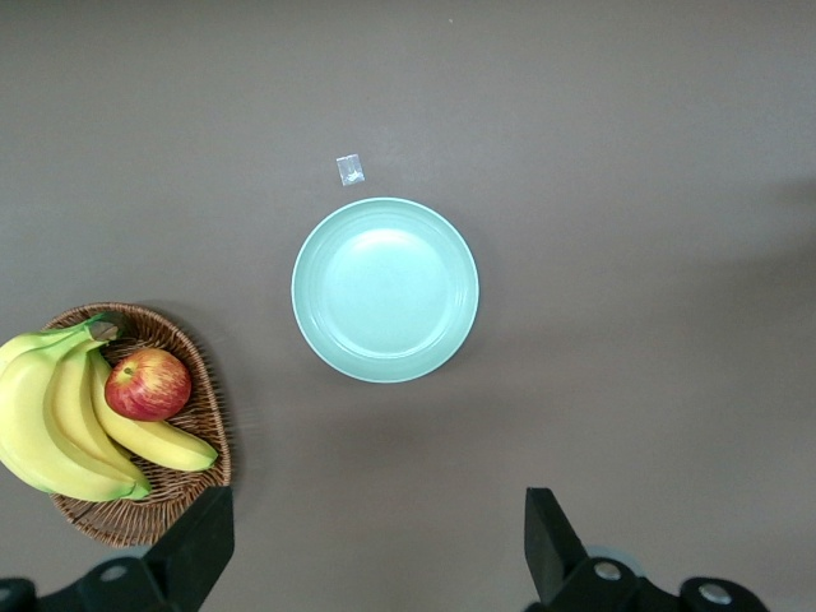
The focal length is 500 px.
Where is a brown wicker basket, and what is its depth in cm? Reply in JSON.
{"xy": [120, 523], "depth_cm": 56.0}
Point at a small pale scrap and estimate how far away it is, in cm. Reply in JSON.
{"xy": [349, 166], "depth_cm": 53.2}
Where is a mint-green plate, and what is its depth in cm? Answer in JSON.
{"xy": [384, 279], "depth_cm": 54.2}
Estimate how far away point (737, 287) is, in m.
0.552
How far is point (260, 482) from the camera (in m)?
0.573
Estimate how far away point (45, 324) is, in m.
0.550
